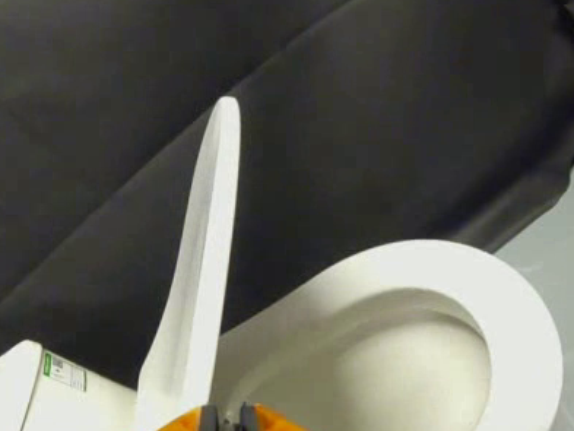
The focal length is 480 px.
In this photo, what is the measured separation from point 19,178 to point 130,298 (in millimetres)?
302

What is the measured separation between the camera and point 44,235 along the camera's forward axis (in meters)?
0.692

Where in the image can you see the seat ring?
(523,320)

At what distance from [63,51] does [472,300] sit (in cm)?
62.4

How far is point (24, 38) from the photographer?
562mm

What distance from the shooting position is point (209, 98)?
67.8 centimetres

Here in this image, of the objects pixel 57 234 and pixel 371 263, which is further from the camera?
pixel 57 234

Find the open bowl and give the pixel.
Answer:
[392, 379]

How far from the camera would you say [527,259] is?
845 millimetres

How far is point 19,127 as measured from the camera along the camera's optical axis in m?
0.615

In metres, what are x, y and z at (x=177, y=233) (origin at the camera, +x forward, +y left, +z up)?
(0.755, 0.175, -0.032)

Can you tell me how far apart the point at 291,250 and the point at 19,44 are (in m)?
0.583

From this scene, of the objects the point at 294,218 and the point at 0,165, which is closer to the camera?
the point at 0,165

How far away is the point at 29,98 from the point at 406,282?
57.5 centimetres

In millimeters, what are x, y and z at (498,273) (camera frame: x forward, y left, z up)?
(417, -200, -61)

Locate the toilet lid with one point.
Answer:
(202, 262)

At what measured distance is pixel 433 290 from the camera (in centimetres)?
45.3

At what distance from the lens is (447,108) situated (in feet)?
2.602

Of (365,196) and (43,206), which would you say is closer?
(43,206)

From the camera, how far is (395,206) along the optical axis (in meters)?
0.852
